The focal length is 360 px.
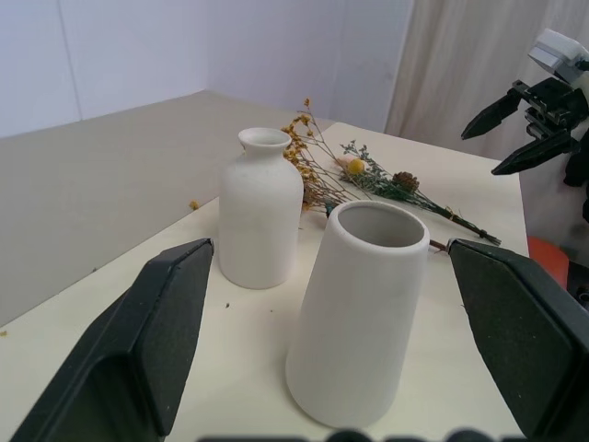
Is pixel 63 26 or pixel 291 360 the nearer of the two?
pixel 291 360

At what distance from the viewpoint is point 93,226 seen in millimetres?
405

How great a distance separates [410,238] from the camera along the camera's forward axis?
0.215m

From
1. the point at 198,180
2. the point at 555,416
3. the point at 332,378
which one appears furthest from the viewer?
the point at 198,180

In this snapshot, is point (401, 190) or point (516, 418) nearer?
point (516, 418)

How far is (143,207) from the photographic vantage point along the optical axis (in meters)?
0.448

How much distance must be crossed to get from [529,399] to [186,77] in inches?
38.73

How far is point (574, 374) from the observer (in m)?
0.065

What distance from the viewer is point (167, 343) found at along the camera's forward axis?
71 mm

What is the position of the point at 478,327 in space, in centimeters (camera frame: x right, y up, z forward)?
(4.4, -2.5, 8.7)

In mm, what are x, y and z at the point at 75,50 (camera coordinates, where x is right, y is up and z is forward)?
(-395, 313, 643)

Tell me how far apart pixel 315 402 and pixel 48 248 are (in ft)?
1.017

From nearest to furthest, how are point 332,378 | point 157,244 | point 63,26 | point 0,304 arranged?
point 332,378, point 0,304, point 157,244, point 63,26

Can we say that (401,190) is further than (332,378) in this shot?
Yes

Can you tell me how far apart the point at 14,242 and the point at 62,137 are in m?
0.319

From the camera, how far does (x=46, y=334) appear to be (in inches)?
10.96

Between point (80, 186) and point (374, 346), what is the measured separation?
0.442 m

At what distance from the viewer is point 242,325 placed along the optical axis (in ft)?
0.998

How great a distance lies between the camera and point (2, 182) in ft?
1.530

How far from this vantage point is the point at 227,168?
1.017 ft

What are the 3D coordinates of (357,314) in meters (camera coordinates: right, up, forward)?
(0.034, -0.050, 0.199)

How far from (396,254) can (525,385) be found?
113 millimetres

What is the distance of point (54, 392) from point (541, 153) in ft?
1.490
